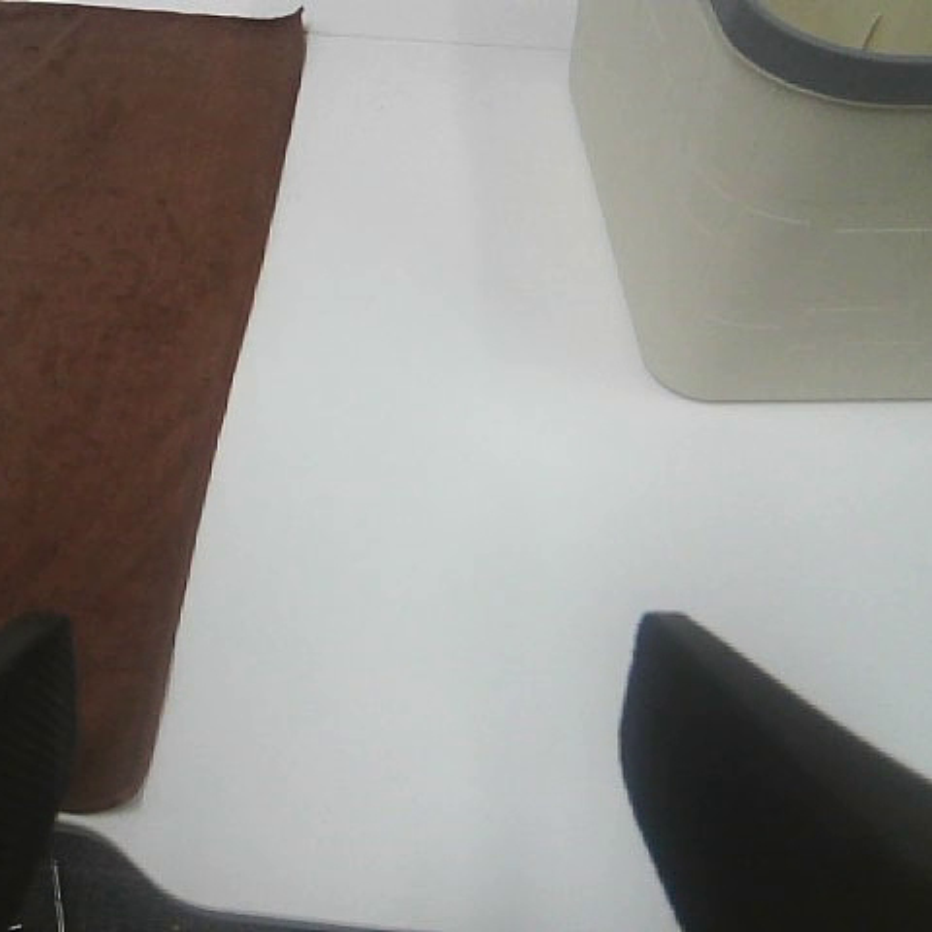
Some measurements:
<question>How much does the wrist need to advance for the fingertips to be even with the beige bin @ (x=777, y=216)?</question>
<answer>30.6 cm forward.</answer>
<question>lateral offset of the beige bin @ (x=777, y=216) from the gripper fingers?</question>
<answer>Maybe 18.3 cm to the right.</answer>
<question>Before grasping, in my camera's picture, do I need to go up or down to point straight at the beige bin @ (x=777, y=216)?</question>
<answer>Camera frame says up.</answer>
